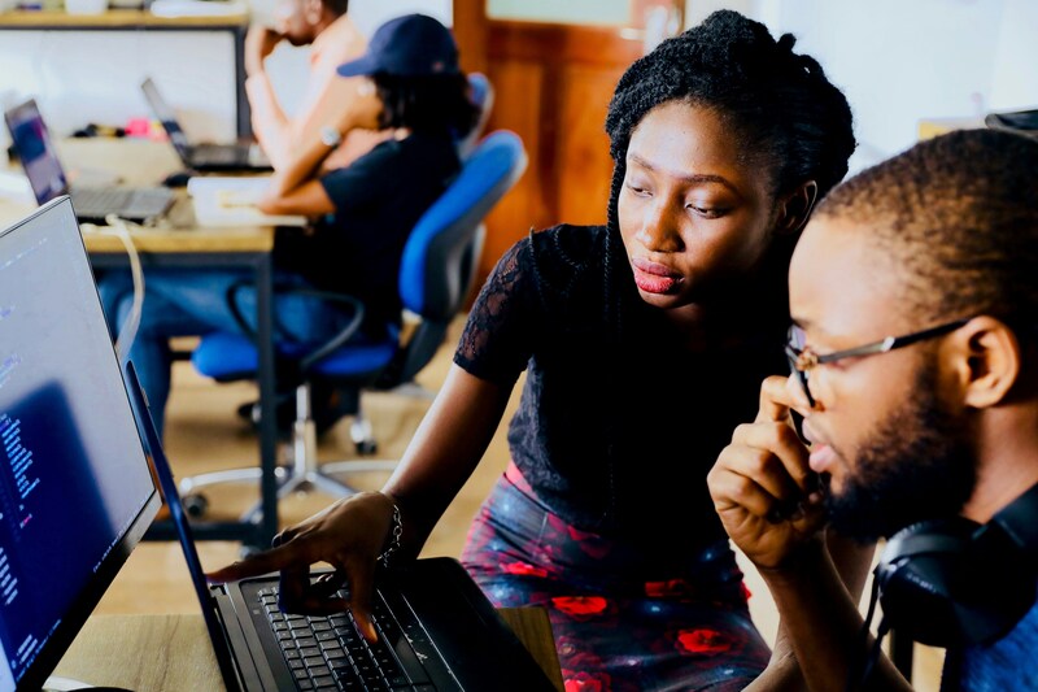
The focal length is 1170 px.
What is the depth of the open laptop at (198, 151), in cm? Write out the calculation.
Endpoints: (140, 86), (272, 169)
True span ≈ 42.9 cm
Span in pixels = sqrt((272 - 140)^2 + (169 - 86)^2) = 156 px
Depth = focal length * true span / span in pixels = 1170 * 42.9 / 156 = 321.8 cm
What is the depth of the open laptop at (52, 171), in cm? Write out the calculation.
Endpoints: (5, 111), (163, 217)
True span ≈ 40.1 cm
Span in pixels = sqrt((163 - 5)^2 + (217 - 111)^2) = 190 px
Depth = focal length * true span / span in pixels = 1170 * 40.1 / 190 = 246.9 cm
